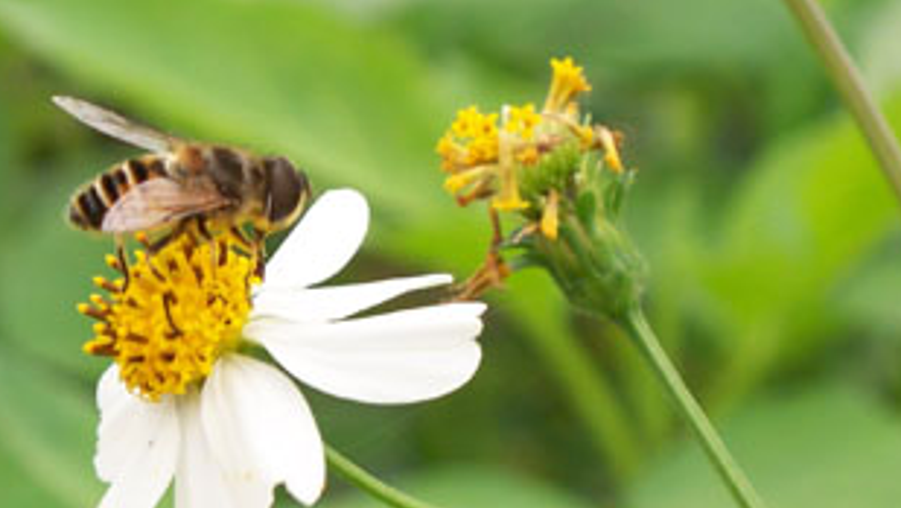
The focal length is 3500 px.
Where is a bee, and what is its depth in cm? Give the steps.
Position in the image: (182, 182)
Endpoints: (77, 191), (307, 202)
Apparent size = sqrt((307 - 77)^2 + (202 - 191)^2) = 230 px
Physical size ≈ 1.2 cm
Distance from the camera = focal length * physical size / apparent size = 3500 * 1.2 / 230 = 18.3 cm
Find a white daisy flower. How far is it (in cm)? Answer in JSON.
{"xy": [243, 395], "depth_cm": 16.9}
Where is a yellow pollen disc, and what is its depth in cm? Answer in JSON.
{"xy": [173, 310], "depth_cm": 17.1}
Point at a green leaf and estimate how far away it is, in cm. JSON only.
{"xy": [234, 71], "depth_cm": 25.7}
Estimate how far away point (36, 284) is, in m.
0.260
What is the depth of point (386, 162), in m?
0.253
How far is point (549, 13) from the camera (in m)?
0.290
